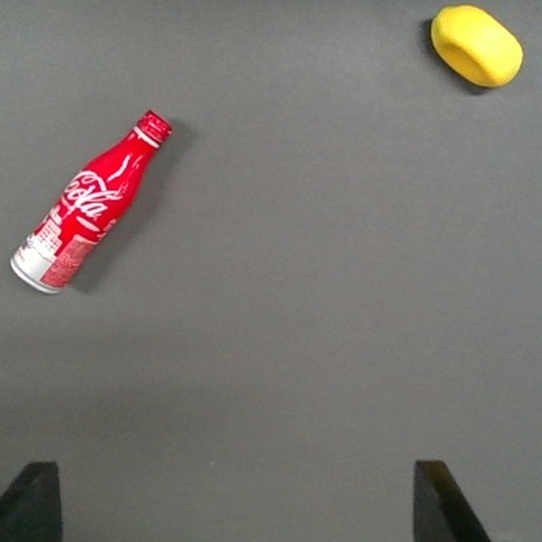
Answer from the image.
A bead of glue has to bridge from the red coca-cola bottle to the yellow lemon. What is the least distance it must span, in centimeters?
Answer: 24
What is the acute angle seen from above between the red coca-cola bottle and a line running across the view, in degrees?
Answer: 49
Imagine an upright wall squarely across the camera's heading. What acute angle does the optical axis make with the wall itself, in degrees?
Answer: 10
